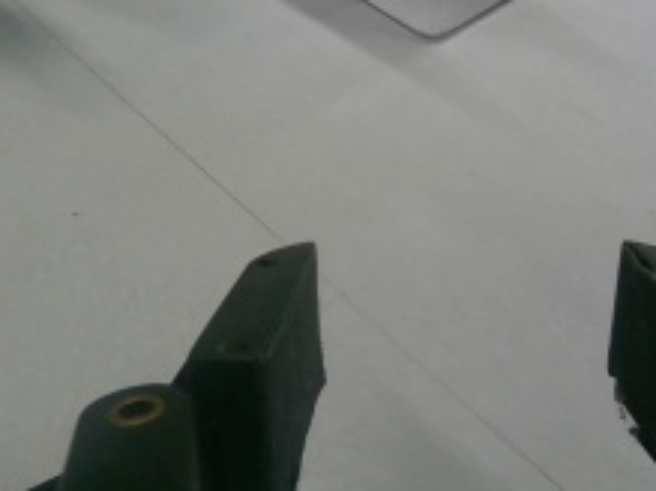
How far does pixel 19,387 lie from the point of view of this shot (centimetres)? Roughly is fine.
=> 17cm
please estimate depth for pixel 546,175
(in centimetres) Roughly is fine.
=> 20cm
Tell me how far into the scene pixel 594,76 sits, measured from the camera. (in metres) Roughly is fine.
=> 0.23m
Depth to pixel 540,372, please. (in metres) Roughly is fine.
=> 0.16m
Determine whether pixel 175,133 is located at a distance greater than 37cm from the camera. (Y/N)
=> N
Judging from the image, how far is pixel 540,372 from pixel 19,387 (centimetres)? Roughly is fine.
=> 13cm
